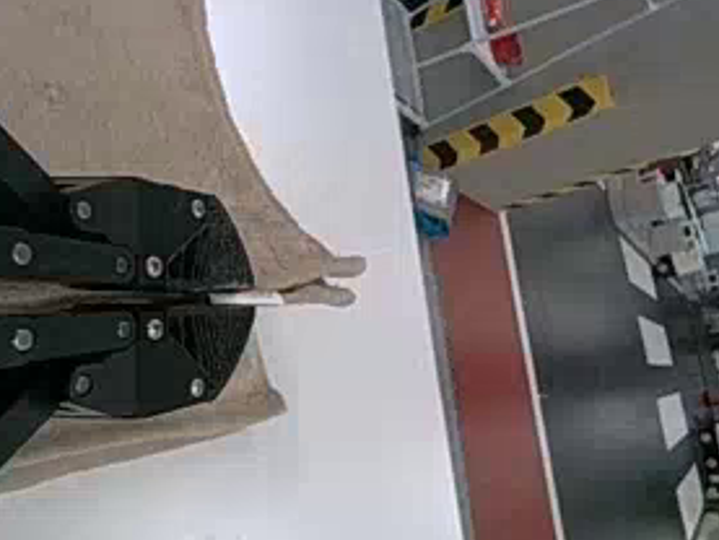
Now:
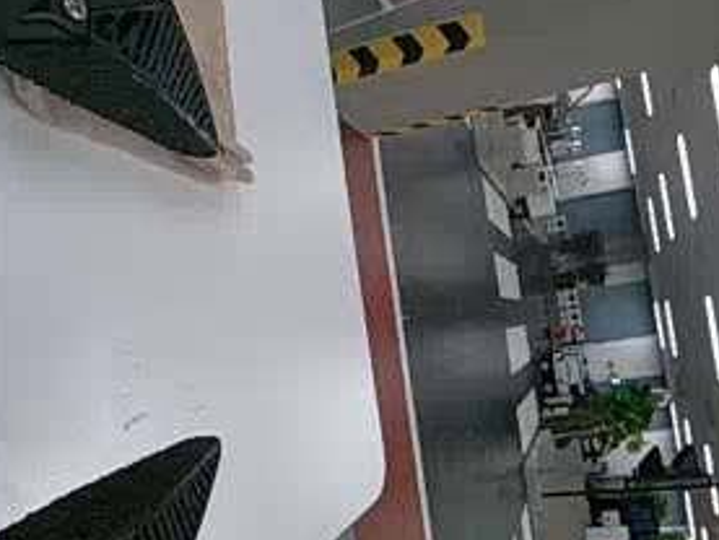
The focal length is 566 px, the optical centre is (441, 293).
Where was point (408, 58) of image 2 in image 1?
[530, 130]
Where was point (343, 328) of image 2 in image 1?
[421, 507]
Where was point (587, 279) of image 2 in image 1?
out of view
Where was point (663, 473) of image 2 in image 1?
out of view
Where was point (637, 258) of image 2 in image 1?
out of view
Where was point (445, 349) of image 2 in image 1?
[588, 424]
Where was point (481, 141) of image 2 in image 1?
[616, 201]
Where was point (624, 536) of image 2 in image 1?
out of view
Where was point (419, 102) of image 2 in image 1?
[545, 172]
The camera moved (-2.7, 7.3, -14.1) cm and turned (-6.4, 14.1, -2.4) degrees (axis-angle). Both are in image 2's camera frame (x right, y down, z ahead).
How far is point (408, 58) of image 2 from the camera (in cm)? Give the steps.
Same point in image 1: (530, 130)
Lens distortion: small
With the camera's turn undone = (530, 130) rotated by (6.4, -14.1, 2.4) degrees = (399, 62)
Disparity in x = 399 − 408 = -9 px, too small to triangulate
Depth by eye ≈ 224.7 cm
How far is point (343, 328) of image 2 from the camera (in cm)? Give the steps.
Same point in image 1: (421, 507)
Lens distortion: small
With the camera's turn undone = (421, 507) rotated by (6.4, -14.1, 2.4) degrees = (273, 440)
Disparity in y = 440 − 328 = 112 px
Pixels from centre = 440 − 293 = 147 px
Depth = (focal length × move down − pixels from centre × move ahead) ÷ disparity = (566 × 7.3 − 147 × (-14.1)) ÷ 112 = (4131.8 − (-2072.7)) ÷ 112 = 6204.5 ÷ 112 = 55.4 cm
